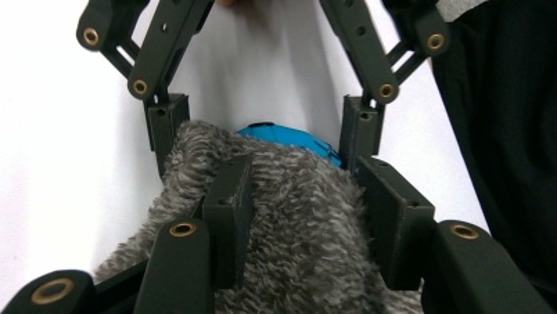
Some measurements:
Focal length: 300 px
<question>Could you figure out which of the point at column 173, row 248 and the point at column 348, row 15 is farther away? Use a full sentence.</question>
<answer>Checking the point at column 173, row 248 against the point at column 348, row 15, the farther from the camera turns out to be the point at column 348, row 15.</answer>
<question>What distance separates the point at column 130, row 220 from the camera? Use a full sentence.</question>
<answer>From the lens, the point at column 130, row 220 is about 5.7 inches away.</answer>
<question>What's the as-the-crow-flies distance from the point at column 216, row 119 to the point at column 348, row 15? Use a full sentence.</question>
<answer>The actual distance between the point at column 216, row 119 and the point at column 348, row 15 is close to 3.3 inches.</answer>
<question>Can you tell me which is farther away, the point at column 405, row 6 or the point at column 545, row 246? Use a full sentence.</question>
<answer>Checking the point at column 405, row 6 against the point at column 545, row 246, the farther from the camera turns out to be the point at column 545, row 246.</answer>
<question>What's the camera's distance to the point at column 438, row 162? Use a full sentence.</question>
<answer>The distance between the lens and the point at column 438, row 162 is 6.1 inches.</answer>
<question>What distance is the point at column 216, row 119 from the camera at? Use a full sentence.</question>
<answer>The z-distance from the camera to the point at column 216, row 119 is 6.2 inches.</answer>
<question>The point at column 405, row 6 to the point at column 438, row 162, how far? Use a full sentence.</question>
<answer>The Euclidean distance from the point at column 405, row 6 to the point at column 438, row 162 measures 3.5 inches.</answer>
<question>If you stretched a string from the point at column 545, row 246 straight to the point at column 130, row 220, how long would it be? Use a full sentence.</question>
<answer>The Euclidean distance from the point at column 545, row 246 to the point at column 130, row 220 measures 10.4 inches.</answer>
